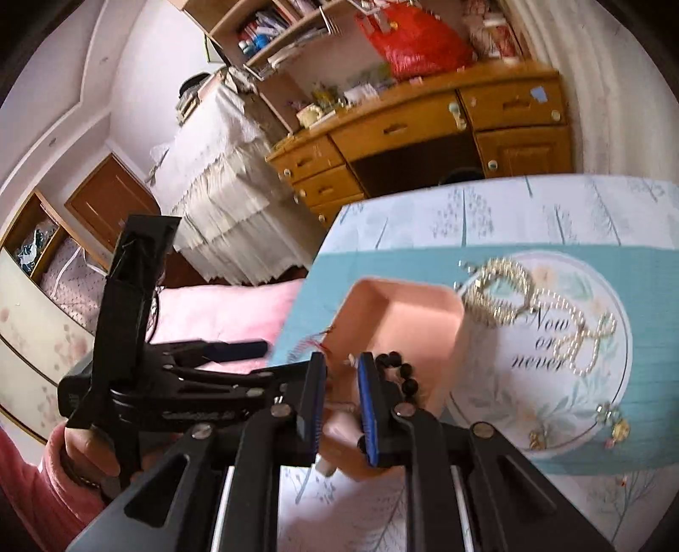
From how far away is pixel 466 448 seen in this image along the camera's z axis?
60mm

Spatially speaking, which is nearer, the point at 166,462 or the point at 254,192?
the point at 166,462

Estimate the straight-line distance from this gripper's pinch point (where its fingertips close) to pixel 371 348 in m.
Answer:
0.151

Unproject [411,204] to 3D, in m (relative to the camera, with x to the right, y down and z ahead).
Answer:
(0.111, -0.138, 0.384)

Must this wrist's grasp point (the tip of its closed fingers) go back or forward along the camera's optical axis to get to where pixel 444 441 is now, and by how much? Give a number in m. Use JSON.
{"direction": "back", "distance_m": 0.070}

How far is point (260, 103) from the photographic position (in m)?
0.999

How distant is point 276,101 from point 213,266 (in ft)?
4.606

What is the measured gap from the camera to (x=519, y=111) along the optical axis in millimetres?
484

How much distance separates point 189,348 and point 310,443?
0.535 ft

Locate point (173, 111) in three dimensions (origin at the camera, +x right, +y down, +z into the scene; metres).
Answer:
(-1.380, -1.481, 1.403)

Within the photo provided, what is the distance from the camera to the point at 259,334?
0.617 m

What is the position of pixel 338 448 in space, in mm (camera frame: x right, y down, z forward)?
(-3, 146, 211)

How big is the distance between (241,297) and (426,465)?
31.62 inches

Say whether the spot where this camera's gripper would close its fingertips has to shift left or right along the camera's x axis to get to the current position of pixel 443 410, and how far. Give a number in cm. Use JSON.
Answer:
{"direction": "right", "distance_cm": 8.8}

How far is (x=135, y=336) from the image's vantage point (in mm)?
95

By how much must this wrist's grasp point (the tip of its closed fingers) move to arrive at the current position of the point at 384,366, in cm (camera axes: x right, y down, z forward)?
(3.8, 3.0, 9.4)

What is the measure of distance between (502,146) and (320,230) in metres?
1.017

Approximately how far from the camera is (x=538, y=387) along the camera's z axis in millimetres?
157

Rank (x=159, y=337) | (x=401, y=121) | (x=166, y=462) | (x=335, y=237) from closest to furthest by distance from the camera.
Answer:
(x=166, y=462) < (x=335, y=237) < (x=401, y=121) < (x=159, y=337)

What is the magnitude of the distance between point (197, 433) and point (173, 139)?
2170 millimetres

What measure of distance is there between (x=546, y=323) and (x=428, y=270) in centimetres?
15.1

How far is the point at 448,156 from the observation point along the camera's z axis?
2.495 ft

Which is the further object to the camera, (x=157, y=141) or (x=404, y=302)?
(x=157, y=141)

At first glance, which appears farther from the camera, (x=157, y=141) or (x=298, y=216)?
(x=157, y=141)

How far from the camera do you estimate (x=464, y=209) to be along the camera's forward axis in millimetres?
317

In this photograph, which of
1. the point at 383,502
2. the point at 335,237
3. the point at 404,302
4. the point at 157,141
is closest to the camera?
the point at 383,502

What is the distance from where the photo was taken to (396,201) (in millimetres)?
409
